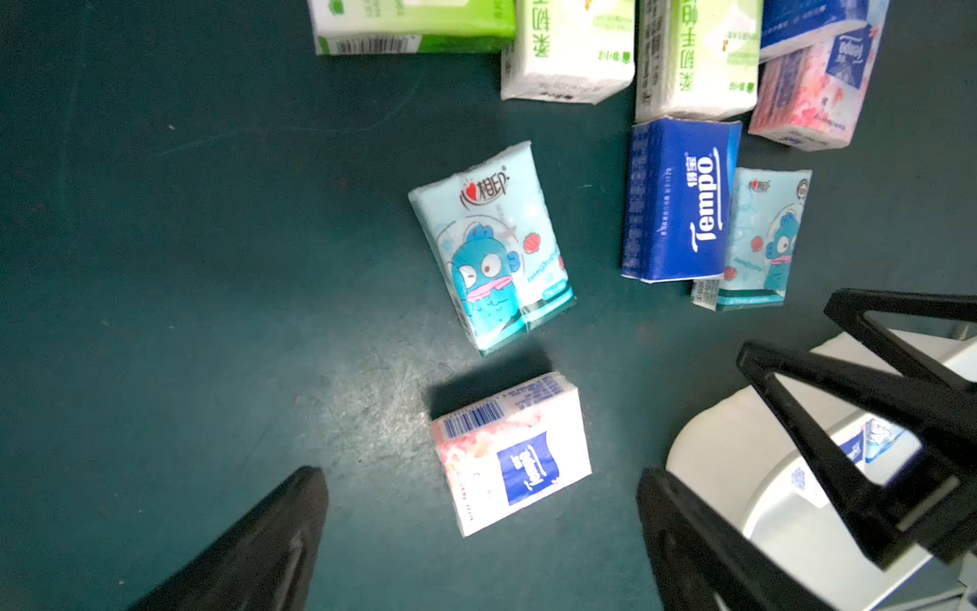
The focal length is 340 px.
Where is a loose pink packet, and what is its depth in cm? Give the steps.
Location: (510, 452)
Endpoints: (446, 479), (582, 423)
Size in the image = sqrt((582 - 446)**2 + (479 - 423)**2) = 147 px
Real size ~ 7.1 cm
Depth = focal length * real size / size in the image = 340 * 7.1 / 147 = 16.4 cm
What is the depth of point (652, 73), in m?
0.160
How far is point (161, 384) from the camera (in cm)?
13.9
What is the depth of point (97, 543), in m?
0.144
